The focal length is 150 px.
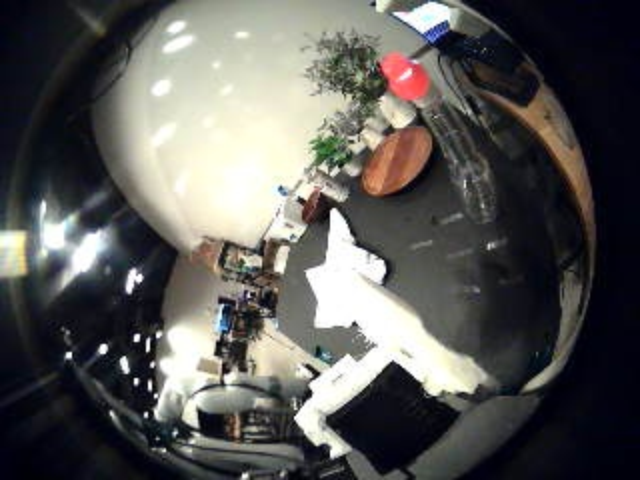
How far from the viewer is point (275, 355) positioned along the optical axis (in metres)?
2.48

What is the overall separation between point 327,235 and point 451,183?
0.51m

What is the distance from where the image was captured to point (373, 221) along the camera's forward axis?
1.469 feet

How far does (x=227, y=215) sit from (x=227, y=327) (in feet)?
14.47

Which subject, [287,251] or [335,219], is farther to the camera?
[287,251]

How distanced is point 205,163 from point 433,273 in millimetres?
1469

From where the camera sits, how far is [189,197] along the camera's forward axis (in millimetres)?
1356

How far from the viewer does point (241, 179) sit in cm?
107.4

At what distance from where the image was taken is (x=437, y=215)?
10.51 inches

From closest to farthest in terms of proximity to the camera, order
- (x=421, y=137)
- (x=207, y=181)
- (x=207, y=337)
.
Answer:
1. (x=421, y=137)
2. (x=207, y=181)
3. (x=207, y=337)

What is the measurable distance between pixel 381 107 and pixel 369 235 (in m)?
0.41

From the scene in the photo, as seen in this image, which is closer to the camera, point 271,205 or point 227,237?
point 271,205

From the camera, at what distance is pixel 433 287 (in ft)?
0.76

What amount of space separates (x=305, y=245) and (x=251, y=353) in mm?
5081

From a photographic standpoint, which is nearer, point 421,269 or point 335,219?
point 421,269

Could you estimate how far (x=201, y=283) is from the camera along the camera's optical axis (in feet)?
15.97

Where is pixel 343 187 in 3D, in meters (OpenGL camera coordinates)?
(0.101, 0.215, -0.615)

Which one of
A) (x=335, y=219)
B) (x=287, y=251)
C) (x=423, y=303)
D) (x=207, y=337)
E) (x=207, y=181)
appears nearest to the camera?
(x=423, y=303)

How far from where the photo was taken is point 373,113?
1.242ft

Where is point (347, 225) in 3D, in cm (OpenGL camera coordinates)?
(10.6, 4.9, -56.4)

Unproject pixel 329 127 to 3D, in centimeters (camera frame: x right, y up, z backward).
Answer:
(3.8, 42.0, -49.2)

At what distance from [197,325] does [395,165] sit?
6889mm

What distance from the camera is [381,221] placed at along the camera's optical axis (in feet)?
1.37
